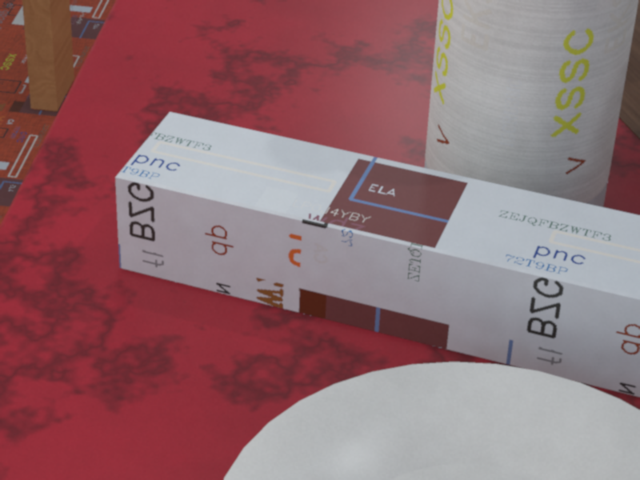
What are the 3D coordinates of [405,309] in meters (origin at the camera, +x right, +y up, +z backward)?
(0.027, -0.022, -0.518)

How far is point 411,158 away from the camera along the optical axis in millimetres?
614

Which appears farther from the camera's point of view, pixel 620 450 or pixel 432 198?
pixel 432 198

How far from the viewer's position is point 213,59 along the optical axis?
2.196ft

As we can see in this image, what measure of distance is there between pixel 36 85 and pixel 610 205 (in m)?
1.681

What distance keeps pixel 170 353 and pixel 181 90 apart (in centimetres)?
16.4

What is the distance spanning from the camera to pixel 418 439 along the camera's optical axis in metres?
0.476

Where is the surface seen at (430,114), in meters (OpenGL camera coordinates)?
(0.039, 0.044, -0.571)

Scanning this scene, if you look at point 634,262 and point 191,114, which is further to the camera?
point 191,114

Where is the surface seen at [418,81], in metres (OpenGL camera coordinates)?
(0.040, 0.065, -0.661)

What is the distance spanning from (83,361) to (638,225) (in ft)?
0.597

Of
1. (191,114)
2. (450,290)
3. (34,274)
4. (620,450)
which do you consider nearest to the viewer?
(620,450)

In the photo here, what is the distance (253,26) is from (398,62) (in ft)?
0.221

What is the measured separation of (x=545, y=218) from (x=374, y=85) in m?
0.159

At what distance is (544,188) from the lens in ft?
1.816

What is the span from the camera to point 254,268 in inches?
20.88

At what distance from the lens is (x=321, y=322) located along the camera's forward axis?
0.532m

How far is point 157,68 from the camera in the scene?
0.662 meters

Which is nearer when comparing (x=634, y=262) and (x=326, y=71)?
(x=634, y=262)

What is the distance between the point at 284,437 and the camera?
1.529ft

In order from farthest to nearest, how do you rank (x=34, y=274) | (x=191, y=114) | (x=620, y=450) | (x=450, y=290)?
1. (x=191, y=114)
2. (x=34, y=274)
3. (x=450, y=290)
4. (x=620, y=450)

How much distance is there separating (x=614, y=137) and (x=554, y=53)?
0.184ft

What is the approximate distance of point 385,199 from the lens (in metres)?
0.522
